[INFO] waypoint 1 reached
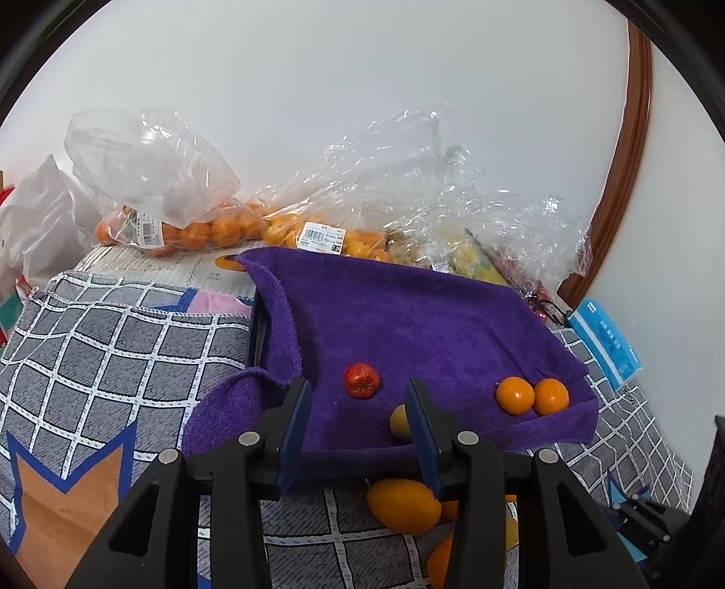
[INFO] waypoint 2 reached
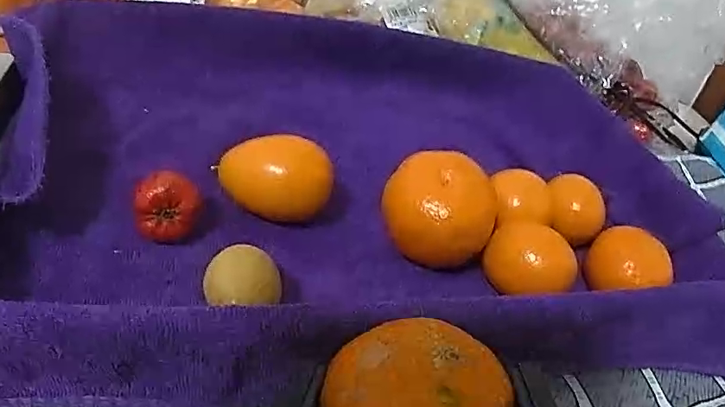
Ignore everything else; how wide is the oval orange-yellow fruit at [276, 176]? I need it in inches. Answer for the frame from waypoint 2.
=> The span of the oval orange-yellow fruit at [276, 176] from edge to edge is 1.7 inches.
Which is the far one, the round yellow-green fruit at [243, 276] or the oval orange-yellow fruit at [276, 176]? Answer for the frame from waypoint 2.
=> Of the round yellow-green fruit at [243, 276] and the oval orange-yellow fruit at [276, 176], the more distant from the viewpoint is the oval orange-yellow fruit.
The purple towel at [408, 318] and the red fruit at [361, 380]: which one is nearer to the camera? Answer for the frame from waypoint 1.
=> Weighing the purple towel at [408, 318] against the red fruit at [361, 380] for camera distance, the nearer is the red fruit.
